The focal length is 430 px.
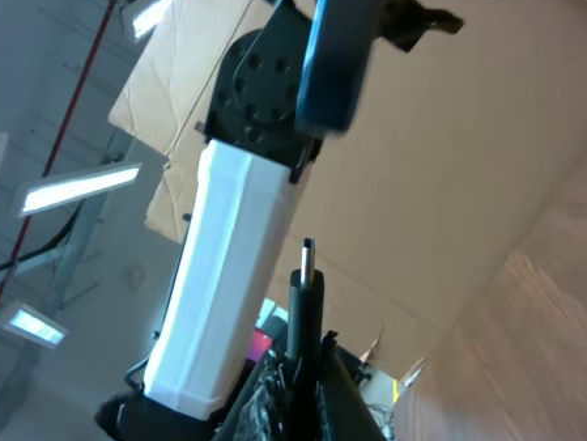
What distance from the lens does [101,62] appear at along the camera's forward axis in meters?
3.213

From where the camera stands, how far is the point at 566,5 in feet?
2.182

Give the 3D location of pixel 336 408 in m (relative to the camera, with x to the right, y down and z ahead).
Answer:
(0.007, 0.029, 0.066)

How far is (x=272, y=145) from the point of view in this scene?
231mm

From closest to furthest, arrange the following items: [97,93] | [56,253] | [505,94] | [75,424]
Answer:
[505,94] < [97,93] < [56,253] < [75,424]

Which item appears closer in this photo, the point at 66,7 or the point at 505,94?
the point at 505,94

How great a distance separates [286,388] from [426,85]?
0.741m

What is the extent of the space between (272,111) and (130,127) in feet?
2.262

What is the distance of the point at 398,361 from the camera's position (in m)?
0.864

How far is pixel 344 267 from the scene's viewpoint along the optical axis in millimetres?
832

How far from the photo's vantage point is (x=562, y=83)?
2.289ft

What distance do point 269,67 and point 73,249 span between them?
14.333 ft

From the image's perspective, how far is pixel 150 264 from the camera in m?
4.071

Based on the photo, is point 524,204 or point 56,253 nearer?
point 524,204

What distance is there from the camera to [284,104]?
219mm

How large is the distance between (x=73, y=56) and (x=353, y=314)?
3.246 metres

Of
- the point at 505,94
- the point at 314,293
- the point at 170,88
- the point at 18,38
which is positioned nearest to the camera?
the point at 314,293

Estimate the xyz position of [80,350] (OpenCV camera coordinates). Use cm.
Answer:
(-215.6, 131.4, 439.2)

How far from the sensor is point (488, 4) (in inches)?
26.90

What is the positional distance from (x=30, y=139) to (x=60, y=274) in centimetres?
141.8

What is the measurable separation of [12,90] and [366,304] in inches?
127.58

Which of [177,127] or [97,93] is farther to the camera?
[97,93]

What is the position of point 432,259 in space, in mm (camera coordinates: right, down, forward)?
(265, 75, 797)
